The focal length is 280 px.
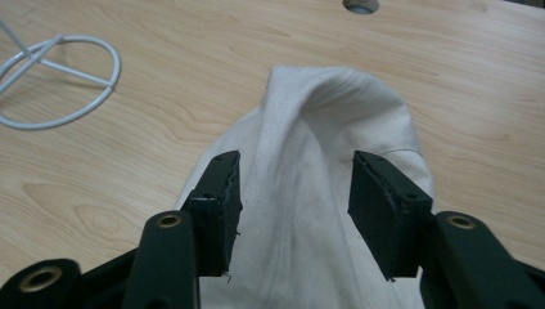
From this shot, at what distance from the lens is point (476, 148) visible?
263 millimetres

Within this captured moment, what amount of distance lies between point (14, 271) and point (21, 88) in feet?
0.65

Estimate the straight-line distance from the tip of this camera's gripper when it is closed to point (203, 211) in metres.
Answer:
0.05

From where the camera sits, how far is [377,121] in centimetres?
20.8

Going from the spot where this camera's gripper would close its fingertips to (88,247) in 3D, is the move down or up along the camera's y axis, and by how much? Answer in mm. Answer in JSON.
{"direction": "down", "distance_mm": 67}

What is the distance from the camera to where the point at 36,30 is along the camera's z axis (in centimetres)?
35.1

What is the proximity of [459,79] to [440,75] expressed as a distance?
0.068 feet

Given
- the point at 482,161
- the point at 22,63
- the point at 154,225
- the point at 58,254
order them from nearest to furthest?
the point at 154,225 < the point at 58,254 < the point at 482,161 < the point at 22,63

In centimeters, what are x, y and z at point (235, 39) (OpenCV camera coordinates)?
(-4.4, -14.0, 34.1)

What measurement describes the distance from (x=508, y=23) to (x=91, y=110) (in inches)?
20.12

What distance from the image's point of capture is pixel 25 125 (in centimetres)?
27.2

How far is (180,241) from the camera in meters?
0.06

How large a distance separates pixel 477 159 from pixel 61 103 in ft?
1.37

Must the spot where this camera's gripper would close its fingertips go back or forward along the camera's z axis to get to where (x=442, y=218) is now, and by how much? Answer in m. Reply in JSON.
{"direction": "back", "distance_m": 0.046}

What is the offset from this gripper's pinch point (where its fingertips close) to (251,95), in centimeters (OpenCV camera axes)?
(-3.1, -6.8, 18.3)

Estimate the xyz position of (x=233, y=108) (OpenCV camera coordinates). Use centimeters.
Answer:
(-4.0, -4.6, 28.7)

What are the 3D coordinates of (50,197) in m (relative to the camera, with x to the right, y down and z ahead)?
(-0.191, 0.037, 0.240)

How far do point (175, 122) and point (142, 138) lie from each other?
35 mm

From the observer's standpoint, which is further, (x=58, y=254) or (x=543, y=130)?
(x=543, y=130)

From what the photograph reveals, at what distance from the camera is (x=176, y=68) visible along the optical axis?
316mm

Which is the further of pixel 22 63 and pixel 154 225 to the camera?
pixel 22 63

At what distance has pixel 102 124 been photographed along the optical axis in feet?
0.91

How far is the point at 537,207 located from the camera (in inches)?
9.18

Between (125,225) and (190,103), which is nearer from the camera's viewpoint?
(125,225)

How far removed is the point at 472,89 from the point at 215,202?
338 mm

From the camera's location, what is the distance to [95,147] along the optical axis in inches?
10.40

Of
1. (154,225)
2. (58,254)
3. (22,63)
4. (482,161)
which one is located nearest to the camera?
(154,225)
